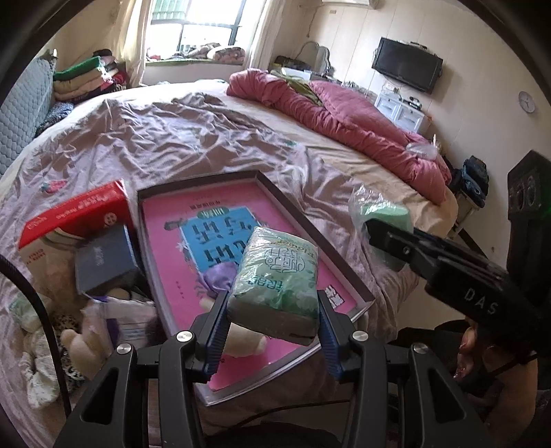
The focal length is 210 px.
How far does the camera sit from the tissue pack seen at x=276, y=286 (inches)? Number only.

4.1

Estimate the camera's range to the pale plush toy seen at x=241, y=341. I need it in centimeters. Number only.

16.3

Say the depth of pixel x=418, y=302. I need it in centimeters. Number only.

91.0

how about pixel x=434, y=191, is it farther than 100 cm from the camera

No.

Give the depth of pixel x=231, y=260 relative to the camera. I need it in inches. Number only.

10.4

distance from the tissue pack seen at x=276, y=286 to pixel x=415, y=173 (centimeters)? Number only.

77.4

